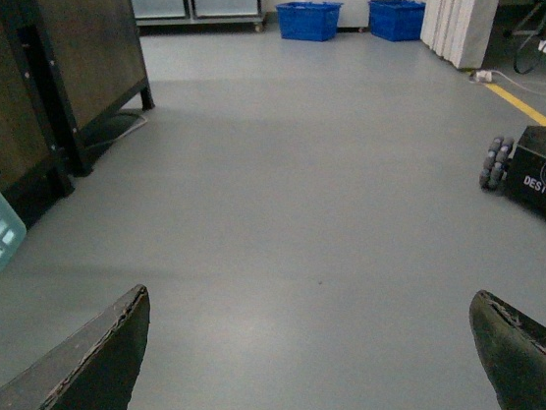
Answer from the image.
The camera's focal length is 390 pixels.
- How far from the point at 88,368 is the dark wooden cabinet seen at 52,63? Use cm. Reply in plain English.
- It's about 124.7 cm.
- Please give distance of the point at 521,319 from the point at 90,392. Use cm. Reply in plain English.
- Roughly 8.9 cm.
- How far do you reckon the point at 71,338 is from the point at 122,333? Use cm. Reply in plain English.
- They're about 1.0 cm apart.
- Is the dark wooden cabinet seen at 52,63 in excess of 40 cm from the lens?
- Yep.
